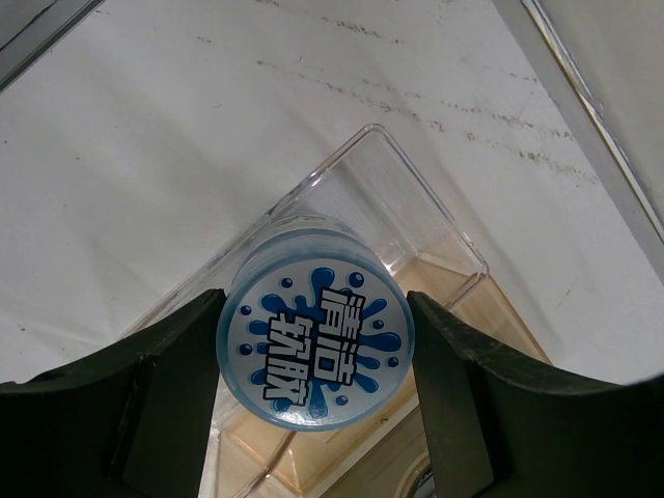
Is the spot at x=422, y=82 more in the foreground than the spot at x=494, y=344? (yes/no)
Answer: no
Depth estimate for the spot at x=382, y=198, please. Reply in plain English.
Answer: Roughly 0.223m.
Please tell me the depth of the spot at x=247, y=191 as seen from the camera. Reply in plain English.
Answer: 0.204m.
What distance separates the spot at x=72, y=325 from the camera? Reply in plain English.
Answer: Around 0.196m.
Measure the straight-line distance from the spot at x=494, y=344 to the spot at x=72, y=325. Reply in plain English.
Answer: Approximately 0.195m.
